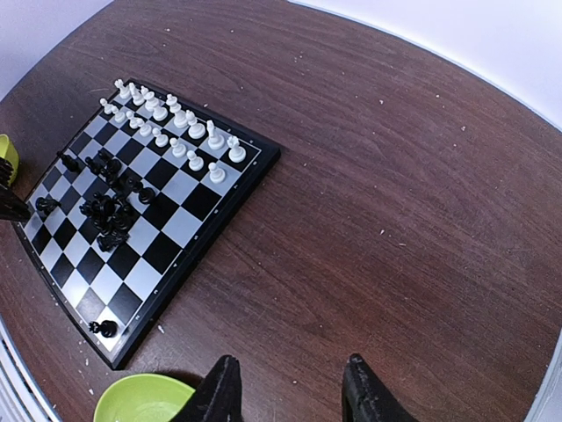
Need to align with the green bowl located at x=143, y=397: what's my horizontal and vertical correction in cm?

Left 13.5 centimetres, then down 16.3 centimetres.

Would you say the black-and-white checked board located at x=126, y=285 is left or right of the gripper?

Left.

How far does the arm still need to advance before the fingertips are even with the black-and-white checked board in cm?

14.1 centimetres.

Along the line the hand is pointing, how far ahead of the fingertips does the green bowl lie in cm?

6.7 centimetres.

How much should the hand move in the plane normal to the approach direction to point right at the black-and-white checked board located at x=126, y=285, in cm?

Left 15.7 centimetres, then down 8.4 centimetres.

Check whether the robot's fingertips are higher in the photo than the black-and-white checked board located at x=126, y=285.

No.

